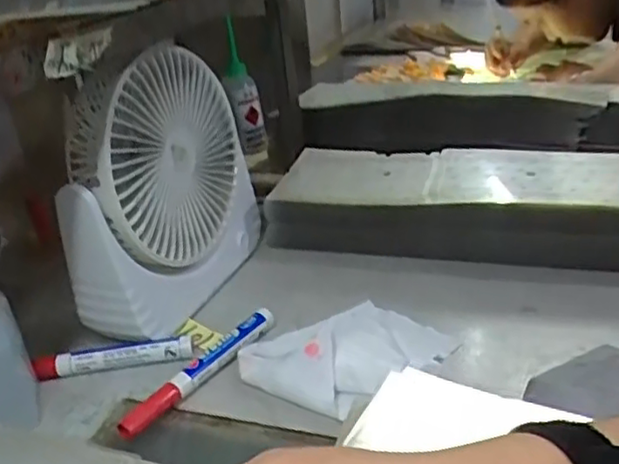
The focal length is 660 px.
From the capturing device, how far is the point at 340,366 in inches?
17.33

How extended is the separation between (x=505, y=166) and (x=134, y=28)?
0.344 meters

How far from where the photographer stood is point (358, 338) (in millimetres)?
470

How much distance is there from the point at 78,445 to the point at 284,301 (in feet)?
0.765

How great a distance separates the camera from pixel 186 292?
1.716ft

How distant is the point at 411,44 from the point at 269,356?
4.331 feet

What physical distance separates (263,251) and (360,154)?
0.136 meters

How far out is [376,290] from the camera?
547 mm

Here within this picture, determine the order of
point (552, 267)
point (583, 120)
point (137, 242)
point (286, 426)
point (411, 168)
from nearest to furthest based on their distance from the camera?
1. point (286, 426)
2. point (137, 242)
3. point (552, 267)
4. point (411, 168)
5. point (583, 120)

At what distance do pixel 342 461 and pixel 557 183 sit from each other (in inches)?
15.58

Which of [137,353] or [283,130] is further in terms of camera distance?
[283,130]

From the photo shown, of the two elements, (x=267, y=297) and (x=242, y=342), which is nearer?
(x=242, y=342)

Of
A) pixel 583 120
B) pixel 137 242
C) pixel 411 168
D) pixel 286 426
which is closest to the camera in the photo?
pixel 286 426

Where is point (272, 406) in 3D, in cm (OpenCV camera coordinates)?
(-2.4, 11.4, 43.5)

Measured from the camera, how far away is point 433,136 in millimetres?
764

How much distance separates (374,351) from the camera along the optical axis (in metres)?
0.462

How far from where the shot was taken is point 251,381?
0.454 m

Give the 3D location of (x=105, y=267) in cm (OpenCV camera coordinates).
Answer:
(-14.3, 2.5, 46.5)

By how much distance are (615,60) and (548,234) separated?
2.054 ft

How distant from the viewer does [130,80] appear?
1.489ft

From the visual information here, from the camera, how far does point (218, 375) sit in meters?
0.462

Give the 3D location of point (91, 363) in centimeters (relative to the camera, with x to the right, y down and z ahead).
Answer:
(-15.9, 9.6, 48.4)

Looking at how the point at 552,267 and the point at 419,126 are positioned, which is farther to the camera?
the point at 419,126
